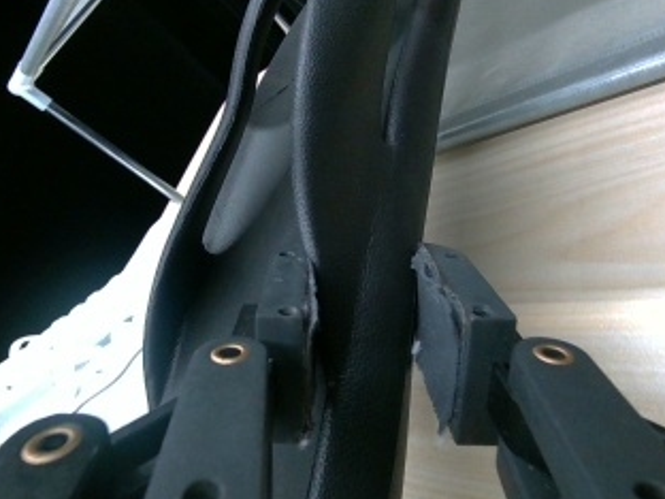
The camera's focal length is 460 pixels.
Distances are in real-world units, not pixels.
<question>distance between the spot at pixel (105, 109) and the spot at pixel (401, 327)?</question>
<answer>approximately 151.1 centimeters</answer>
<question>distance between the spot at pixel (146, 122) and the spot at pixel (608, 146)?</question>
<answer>approximately 148.6 centimeters</answer>
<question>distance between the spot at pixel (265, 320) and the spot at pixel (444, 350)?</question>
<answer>approximately 3.2 centimeters</answer>
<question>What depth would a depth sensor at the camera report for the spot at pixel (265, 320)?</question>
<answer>approximately 7.4 centimeters</answer>
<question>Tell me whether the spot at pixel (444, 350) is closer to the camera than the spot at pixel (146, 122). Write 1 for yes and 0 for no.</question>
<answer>1</answer>
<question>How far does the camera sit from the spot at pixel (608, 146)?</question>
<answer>approximately 19.0 centimeters</answer>
